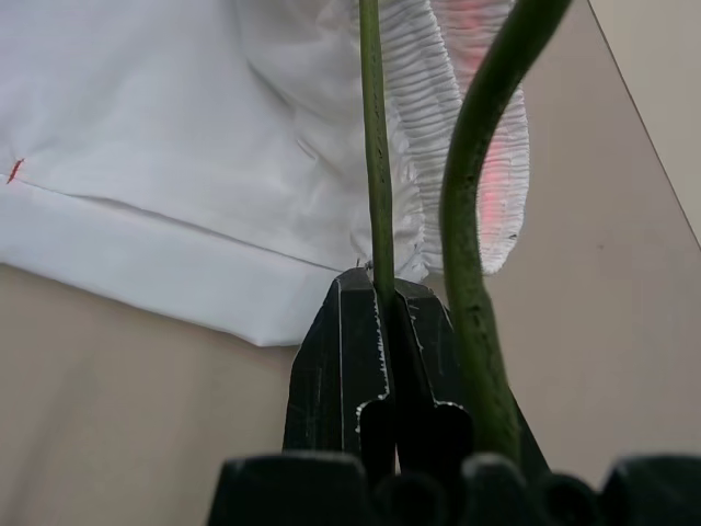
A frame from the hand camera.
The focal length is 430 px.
Prompt: Report the point-to-point distance between point 400,81 and point 114,327.
Options: 12.5 centimetres | 7.6 centimetres | 20.7 centimetres
Response: 12.5 centimetres

Prompt: distance camera point 400,81
Options: 12.2 centimetres | 17.6 centimetres
Response: 12.2 centimetres

Prompt: Please report how much more distance separates the camera from point 244,207 than from point 375,164.
Options: 14.8 centimetres | 8.8 centimetres
Response: 8.8 centimetres

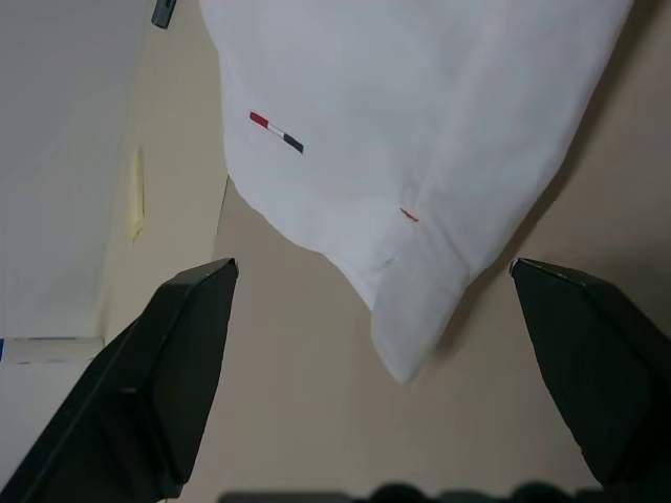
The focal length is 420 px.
Prompt: Report the point-to-point distance between point 491,325 and point 484,443.
Options: 5.2 centimetres | 3.0 centimetres | 1.8 centimetres
Response: 3.0 centimetres

Prompt: distance camera point 210,311
Options: 3.7 centimetres | 12.2 centimetres | 8.2 centimetres | 5.5 centimetres
Response: 8.2 centimetres

Prompt: Please report how much more distance separates the camera from point 656,158 than from point 131,383.
Options: 2.6 centimetres | 1.4 centimetres
Response: 2.6 centimetres

